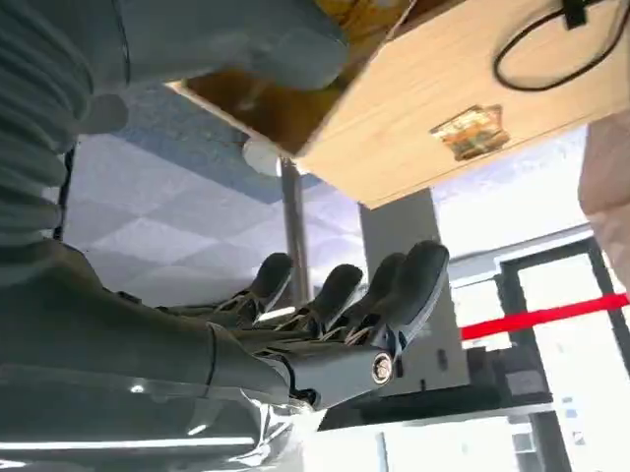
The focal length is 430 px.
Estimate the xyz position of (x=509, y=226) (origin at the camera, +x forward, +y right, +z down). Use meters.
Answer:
(2.610, 1.231, -0.060)

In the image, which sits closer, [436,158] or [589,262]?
[436,158]

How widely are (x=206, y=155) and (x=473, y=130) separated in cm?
137.2

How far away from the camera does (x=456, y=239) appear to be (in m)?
2.715

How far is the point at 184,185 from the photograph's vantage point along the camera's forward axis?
1.840m

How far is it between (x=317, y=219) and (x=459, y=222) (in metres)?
0.870

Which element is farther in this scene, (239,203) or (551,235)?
(551,235)

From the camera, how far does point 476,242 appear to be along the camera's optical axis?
2806 millimetres

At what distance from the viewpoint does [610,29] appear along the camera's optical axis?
0.315m

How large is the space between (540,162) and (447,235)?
81.8 centimetres

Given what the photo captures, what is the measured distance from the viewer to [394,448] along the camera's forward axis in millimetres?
3393

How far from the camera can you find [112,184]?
1790 millimetres

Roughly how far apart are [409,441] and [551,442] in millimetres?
1079

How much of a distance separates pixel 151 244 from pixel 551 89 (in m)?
2.248

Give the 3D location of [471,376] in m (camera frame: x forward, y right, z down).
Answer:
(0.911, 0.344, 0.309)

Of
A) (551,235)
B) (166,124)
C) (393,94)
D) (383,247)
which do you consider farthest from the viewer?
(551,235)

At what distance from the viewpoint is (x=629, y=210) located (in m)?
0.619

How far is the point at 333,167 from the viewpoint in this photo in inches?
18.42

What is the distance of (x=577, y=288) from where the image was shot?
9.308 feet

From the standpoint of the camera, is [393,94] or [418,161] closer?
[393,94]

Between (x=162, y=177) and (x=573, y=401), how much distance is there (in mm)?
2893

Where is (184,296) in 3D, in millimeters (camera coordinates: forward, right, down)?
(3229, -957, 448)

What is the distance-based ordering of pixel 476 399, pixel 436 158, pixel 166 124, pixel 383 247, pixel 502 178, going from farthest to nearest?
pixel 502 178
pixel 166 124
pixel 383 247
pixel 476 399
pixel 436 158
